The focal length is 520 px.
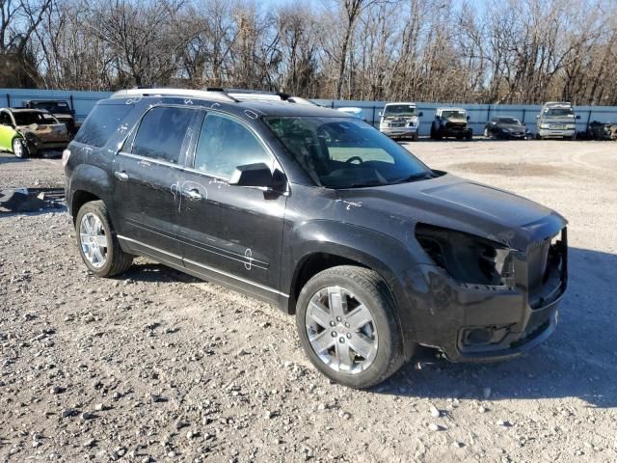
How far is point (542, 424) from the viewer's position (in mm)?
3080

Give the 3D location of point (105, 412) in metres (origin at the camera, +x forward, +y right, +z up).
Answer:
(3.09, -1.20, -1.07)

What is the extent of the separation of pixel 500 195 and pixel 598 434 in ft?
5.77

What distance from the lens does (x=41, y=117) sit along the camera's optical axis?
16797mm

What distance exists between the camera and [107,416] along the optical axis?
305 centimetres

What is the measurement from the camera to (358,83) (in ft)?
150

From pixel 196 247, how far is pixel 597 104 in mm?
56993

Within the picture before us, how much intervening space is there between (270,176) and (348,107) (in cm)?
2963

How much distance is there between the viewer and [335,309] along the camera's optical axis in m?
3.40

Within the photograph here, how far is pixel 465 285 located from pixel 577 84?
56.6 meters

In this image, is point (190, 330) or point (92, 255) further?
point (92, 255)

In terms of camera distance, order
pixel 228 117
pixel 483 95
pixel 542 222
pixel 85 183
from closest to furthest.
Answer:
pixel 542 222
pixel 228 117
pixel 85 183
pixel 483 95

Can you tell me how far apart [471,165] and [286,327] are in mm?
13950

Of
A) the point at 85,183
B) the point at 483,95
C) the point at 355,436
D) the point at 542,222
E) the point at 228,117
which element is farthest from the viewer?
the point at 483,95

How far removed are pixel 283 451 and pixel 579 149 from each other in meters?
26.8

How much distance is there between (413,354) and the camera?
10.8 feet

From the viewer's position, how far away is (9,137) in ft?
53.3

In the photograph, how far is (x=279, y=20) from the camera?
44469 millimetres

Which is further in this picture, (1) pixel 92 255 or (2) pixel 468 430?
(1) pixel 92 255

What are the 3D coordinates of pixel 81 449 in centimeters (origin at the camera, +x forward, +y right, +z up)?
(274, -120, -115)

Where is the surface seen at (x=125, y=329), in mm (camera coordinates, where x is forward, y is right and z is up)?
(4176, -1465, -785)

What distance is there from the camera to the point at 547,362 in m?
3.80

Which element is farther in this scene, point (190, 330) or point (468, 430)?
point (190, 330)
